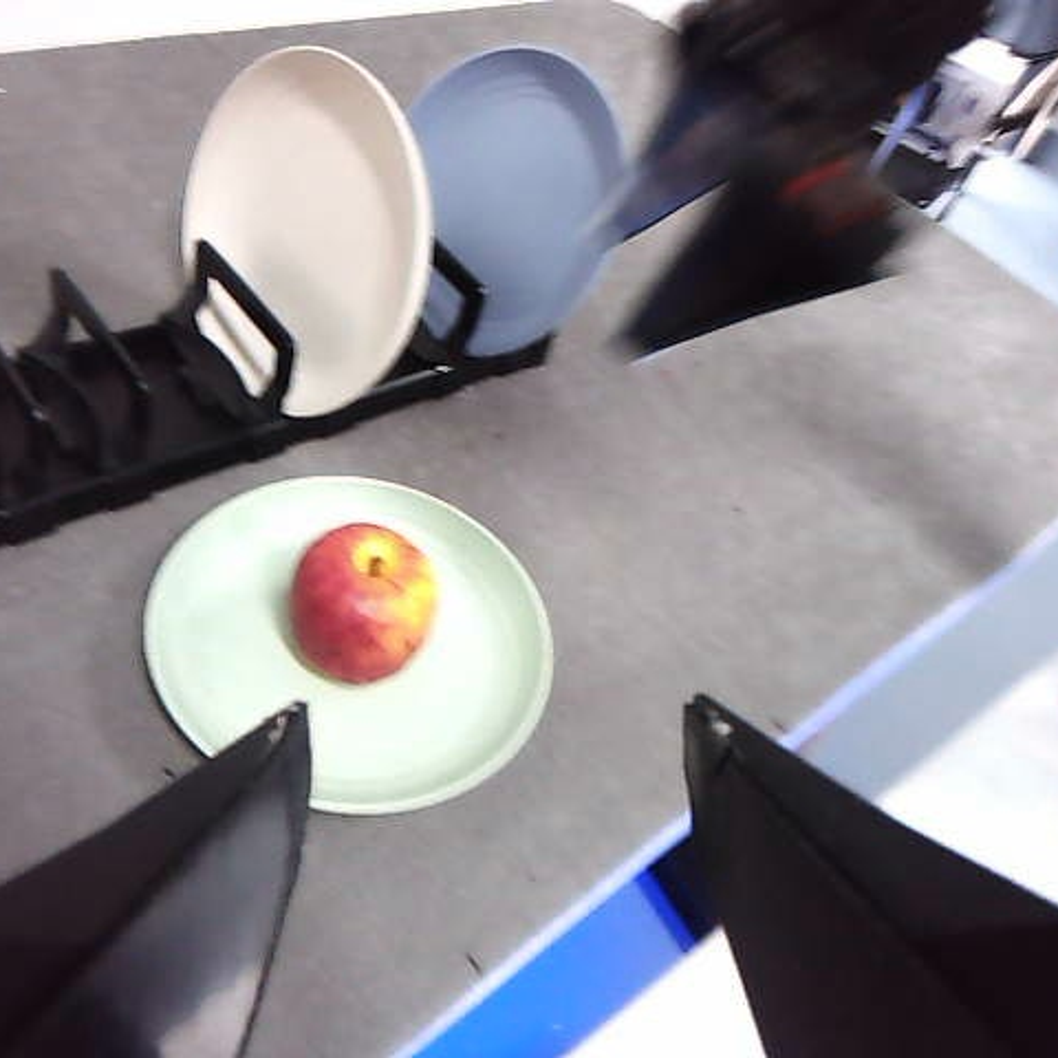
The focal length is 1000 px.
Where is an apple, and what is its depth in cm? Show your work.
Location: (362, 585)
Endpoints: (363, 523), (363, 682)
Span in pixels = 682 − 523 = 159 px
Real span ≈ 7.7 cm
Depth = focal length × real span ÷ span in pixels = 1000 × 7.7 ÷ 159 = 48.4 cm
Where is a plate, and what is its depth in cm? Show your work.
Location: (406, 739)
Endpoints: (170, 550), (531, 730)
Span in pixels = √((531 − 170)² + (730 − 550)²) = 403 px
Real span ≈ 20.4 cm
Depth = focal length × real span ÷ span in pixels = 1000 × 20.4 ÷ 403 = 50.6 cm
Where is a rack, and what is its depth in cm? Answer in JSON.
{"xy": [25, 441], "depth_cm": 52.6}
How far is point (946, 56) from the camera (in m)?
0.31
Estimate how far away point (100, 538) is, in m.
0.53
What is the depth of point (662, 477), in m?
0.66
